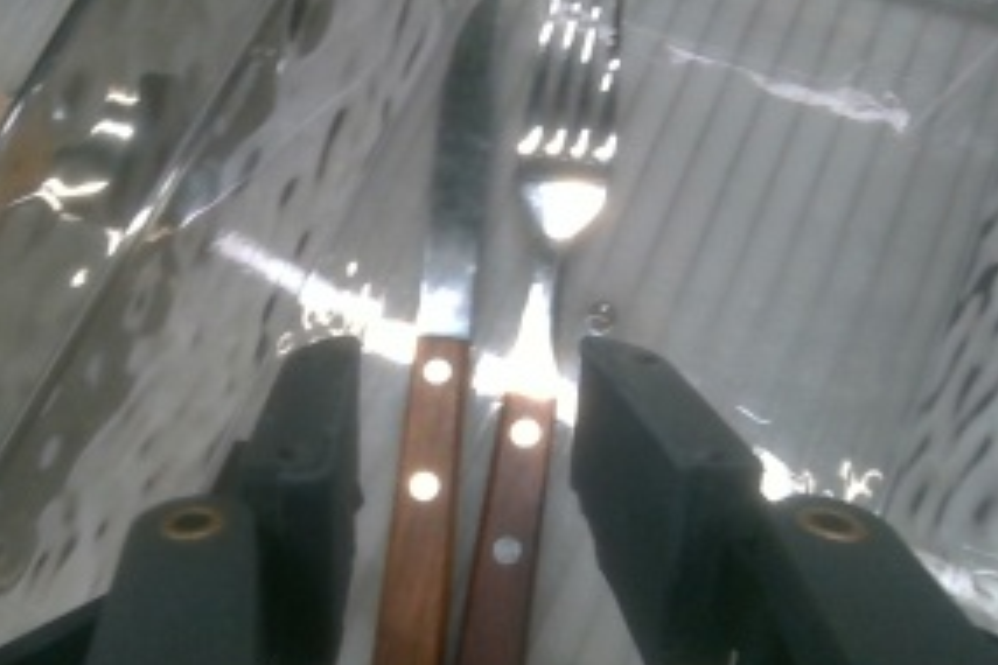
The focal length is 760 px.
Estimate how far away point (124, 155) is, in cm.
17.5
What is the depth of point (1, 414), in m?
0.168
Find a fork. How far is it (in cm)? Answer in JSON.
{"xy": [565, 148], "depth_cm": 20.6}
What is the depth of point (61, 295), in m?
0.172
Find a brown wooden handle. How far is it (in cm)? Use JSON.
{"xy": [502, 572], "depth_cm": 17.5}
